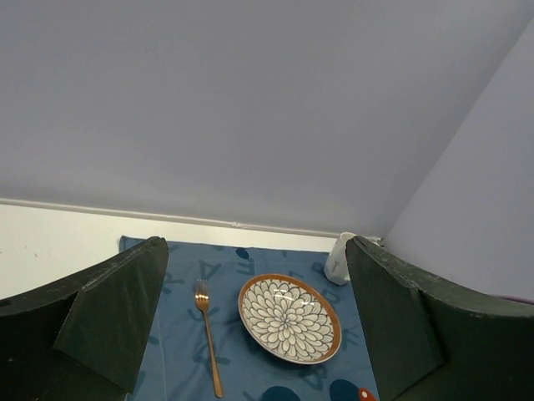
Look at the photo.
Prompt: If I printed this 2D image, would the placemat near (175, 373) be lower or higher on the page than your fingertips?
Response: The placemat near (175, 373) is lower in the 2D image.

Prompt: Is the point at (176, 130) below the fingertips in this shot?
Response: No.

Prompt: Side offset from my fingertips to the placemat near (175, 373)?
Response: I'd say 5.1 inches left.

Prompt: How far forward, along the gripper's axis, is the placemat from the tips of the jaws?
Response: 1.0 inches more.

